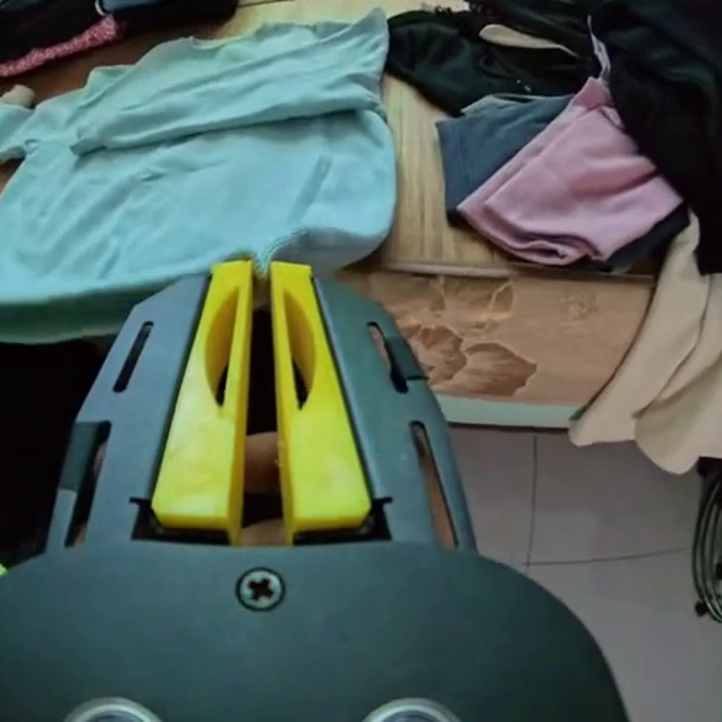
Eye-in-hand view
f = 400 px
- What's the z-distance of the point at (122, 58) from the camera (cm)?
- 53.2 centimetres
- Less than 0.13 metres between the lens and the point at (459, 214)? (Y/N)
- N
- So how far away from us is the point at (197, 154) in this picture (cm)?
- 36.5 centimetres
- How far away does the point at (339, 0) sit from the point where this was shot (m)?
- 0.530 metres
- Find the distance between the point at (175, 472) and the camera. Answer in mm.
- 64 millimetres
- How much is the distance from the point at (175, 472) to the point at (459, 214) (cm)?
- 30.1 centimetres
